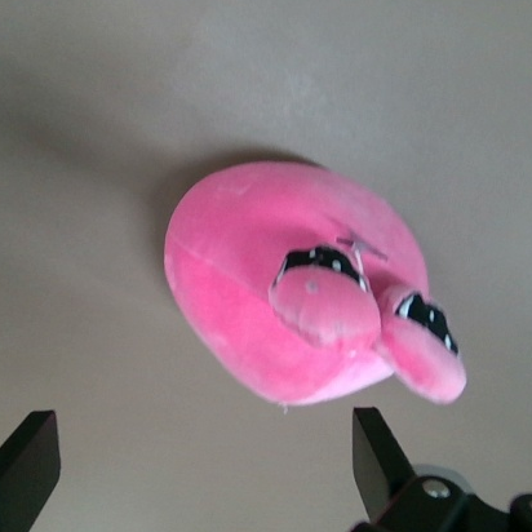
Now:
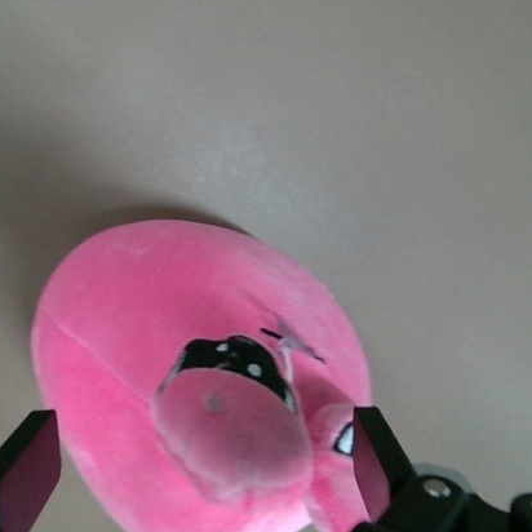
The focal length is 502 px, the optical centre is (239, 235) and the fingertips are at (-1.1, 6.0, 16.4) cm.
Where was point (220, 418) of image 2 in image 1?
[318, 296]
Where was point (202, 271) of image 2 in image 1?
[288, 201]
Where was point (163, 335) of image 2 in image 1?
[267, 250]
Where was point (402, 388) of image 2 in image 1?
[459, 277]
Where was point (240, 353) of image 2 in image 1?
[325, 255]
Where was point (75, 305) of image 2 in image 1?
[198, 235]
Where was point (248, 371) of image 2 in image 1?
[332, 266]
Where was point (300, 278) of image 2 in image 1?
[364, 197]
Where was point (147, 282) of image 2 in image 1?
[249, 213]
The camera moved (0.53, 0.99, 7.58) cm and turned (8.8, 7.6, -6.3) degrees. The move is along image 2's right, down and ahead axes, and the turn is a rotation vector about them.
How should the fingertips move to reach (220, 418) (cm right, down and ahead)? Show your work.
Match in image 1: (318, 296)
Lens distortion: small
With the camera's turn undone = (318, 296) rotated by (-8.8, -7.6, 6.3) degrees = (241, 380)
Shift in y = 380 - 418 = -38 px
Pixels from centre = 380 - 235 = 145 px
Depth = (focal length * move down - pixels from centre * move ahead) / shift = (502 * 0.99 - 145 * 7.58) / (-38) = (496.98 - 1099.1) / (-38) = -602.12 / (-38) = 15.8 cm
Right of the camera = (x - centre x) * depth / focal length = (220 - 239) * 15.8 / 502 = -0.6 cm
Down from the camera = (y - centre y) * depth / focal length = (418 - 235) * 15.8 / 502 = 5.8 cm
Offset = (right, down, depth) - fingertips = (-0.6, 5.8, 15.8) - (-1.1, 6.0, 16.4) = (0.5, -0.2, -0.6) cm
Between the fingers? yes
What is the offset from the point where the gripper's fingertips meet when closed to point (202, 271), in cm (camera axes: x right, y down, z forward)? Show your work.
Match in image 1: (288, 201)
Lens distortion: small
With the camera's turn undone = (288, 201) rotated by (-8.8, -7.6, 6.3) degrees = (220, 280)
Shift in x = 220 - 202 = 18 px
Pixels from centre = 220 - 239 = -19 px
Depth = (focal length * move right - pixels from centre * move ahead) / shift = (502 * 0.53 - (-19) * 7.58) / 18 = (266.06 - (-144.02)) / 18 = 410.08 / 18 = 22.8 cm
Right of the camera = (x - centre x) * depth / focal length = (202 - 239) * 22.8 / 502 = -1.7 cm
Down from the camera = (y - centre y) * depth / focal length = (271 - 235) * 22.8 / 502 = 1.6 cm
Offset = (right, down, depth) - fingertips = (-1.7, 1.6, 22.8) - (-1.1, 6.0, 16.4) = (-0.6, -4.4, 6.4) cm
Between the fingers? no
